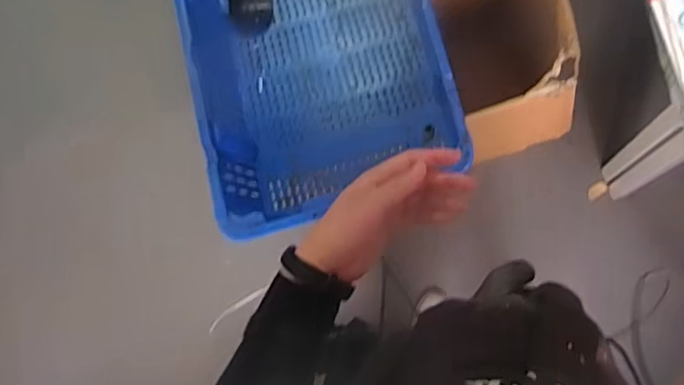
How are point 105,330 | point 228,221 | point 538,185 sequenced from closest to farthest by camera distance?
point 228,221, point 538,185, point 105,330

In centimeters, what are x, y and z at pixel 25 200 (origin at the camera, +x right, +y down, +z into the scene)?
(-91.9, 0.8, 197.5)

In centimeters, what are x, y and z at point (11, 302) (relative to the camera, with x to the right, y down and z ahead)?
(-96.8, 31.4, 204.3)

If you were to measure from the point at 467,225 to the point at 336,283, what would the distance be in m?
1.191

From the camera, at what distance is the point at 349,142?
116.1 centimetres

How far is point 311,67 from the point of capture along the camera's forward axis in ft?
3.905

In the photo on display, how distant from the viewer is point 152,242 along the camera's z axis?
209.0 cm

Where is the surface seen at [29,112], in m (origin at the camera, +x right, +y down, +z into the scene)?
(-0.876, -0.247, 1.870)

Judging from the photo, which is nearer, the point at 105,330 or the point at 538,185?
the point at 538,185

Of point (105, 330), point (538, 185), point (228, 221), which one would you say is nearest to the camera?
point (228, 221)

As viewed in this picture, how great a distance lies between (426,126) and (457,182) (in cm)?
58.2

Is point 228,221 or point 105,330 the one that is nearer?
point 228,221

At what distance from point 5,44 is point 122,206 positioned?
56.7 cm

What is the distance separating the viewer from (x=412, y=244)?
5.842 feet

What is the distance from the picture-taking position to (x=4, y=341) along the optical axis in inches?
79.72

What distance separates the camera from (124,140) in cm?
193.6

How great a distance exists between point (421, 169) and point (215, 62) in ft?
2.637

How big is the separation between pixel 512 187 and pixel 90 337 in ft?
4.680

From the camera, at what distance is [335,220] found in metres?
0.537

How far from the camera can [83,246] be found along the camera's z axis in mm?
2029

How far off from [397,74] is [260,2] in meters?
0.330

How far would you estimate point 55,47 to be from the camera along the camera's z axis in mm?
1802
